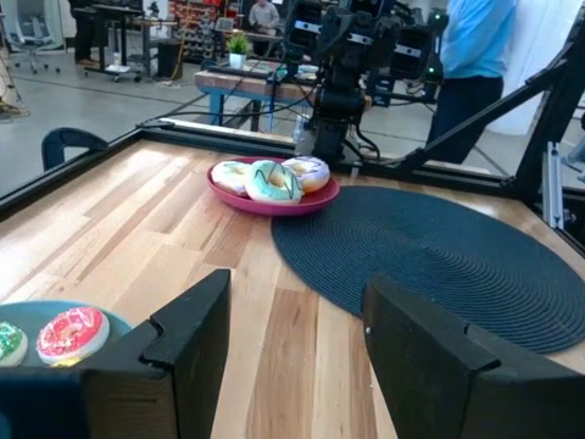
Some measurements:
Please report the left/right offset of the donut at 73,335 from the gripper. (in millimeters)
left by 147 mm
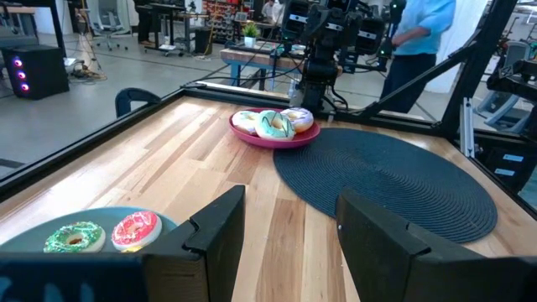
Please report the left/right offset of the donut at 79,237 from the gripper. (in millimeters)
left by 204 mm
